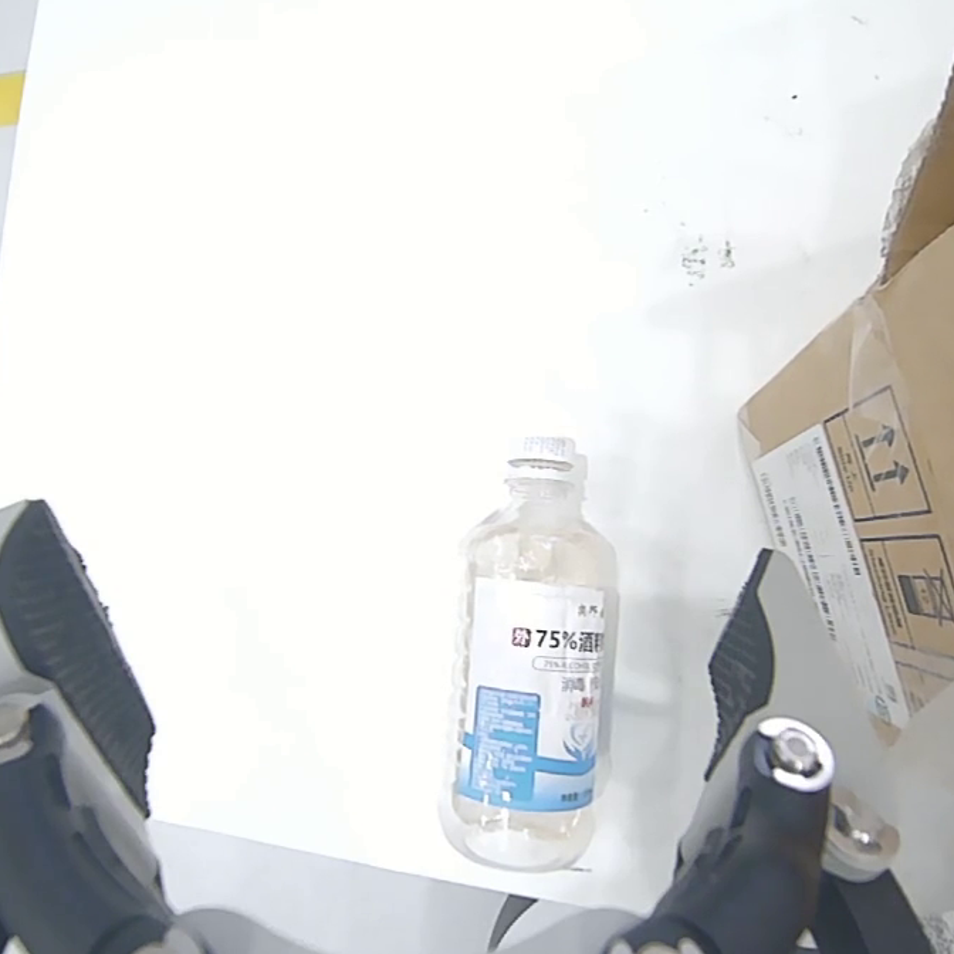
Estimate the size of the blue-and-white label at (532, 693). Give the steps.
Actual size: about 8.9 cm
Edges: (522, 809), (543, 583)
Size in the image = sqrt((543 - 522)^2 + (809 - 583)^2) = 227 px
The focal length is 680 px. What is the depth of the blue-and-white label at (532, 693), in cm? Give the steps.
Depth = focal length * actual size / size in the image = 680 * 8.9 / 227 = 26.7 cm
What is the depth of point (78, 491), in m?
0.390
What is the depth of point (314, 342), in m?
0.363
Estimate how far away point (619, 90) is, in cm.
33.4
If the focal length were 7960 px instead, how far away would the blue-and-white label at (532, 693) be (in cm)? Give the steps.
Depth = focal length * actual size / size in the image = 7960 * 8.9 / 227 = 312.1 cm
